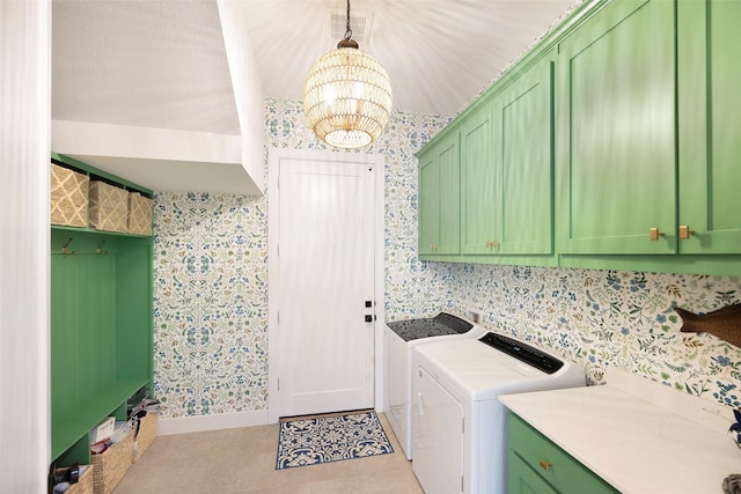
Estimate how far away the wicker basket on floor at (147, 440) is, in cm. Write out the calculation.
Opposite edges: (151, 412), (137, 461)
Physical span ≈ 37.2 cm
Apparent span = sqrt((151 - 137)^2 + (461 - 412)^2) = 51 px
Focal length ≈ 320 px
Distance = focal length * physical span / apparent span = 320 * 37.2 / 51 = 233.4 cm
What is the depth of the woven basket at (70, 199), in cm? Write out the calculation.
Opposite edges: (70, 169), (69, 226)
Physical span ≈ 29.5 cm
Apparent span = sqrt((70 - 69)^2 + (226 - 169)^2) = 57 px
Distance = focal length * physical span / apparent span = 320 * 29.5 / 57 = 165.6 cm
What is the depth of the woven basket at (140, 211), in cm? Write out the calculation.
Opposite edges: (140, 193), (139, 235)
Physical span ≈ 29.8 cm
Apparent span = sqrt((140 - 139)^2 + (235 - 193)^2) = 42 px
Distance = focal length * physical span / apparent span = 320 * 29.8 / 42 = 227.0 cm
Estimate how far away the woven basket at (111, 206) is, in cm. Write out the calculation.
Opposite edges: (108, 183), (108, 231)
Physical span ≈ 28.8 cm
Apparent span = 231 - 183 = 48 px
Distance = focal length * physical span / apparent span = 320 * 28.8 / 48 = 192.0 cm
